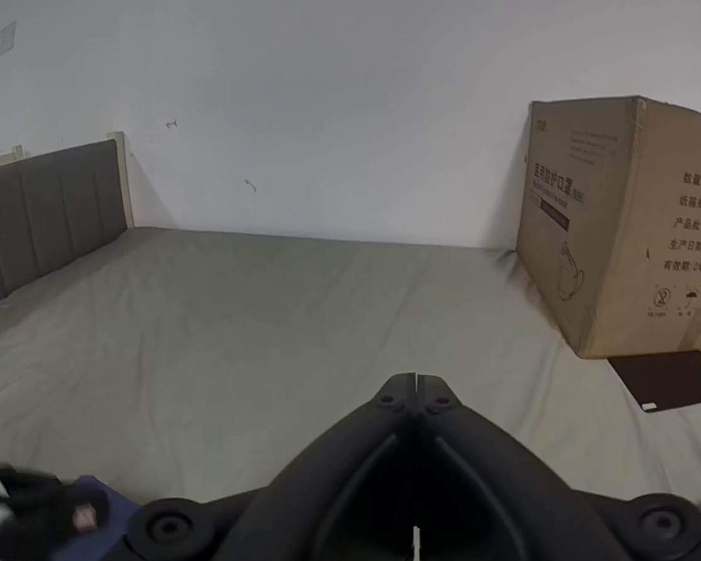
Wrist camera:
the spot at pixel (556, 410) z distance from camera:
48.4 cm
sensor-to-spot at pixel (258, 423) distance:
49.9 cm
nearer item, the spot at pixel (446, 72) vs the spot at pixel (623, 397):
the spot at pixel (623, 397)
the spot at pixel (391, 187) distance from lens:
112.4 cm
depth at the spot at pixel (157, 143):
119.7 cm
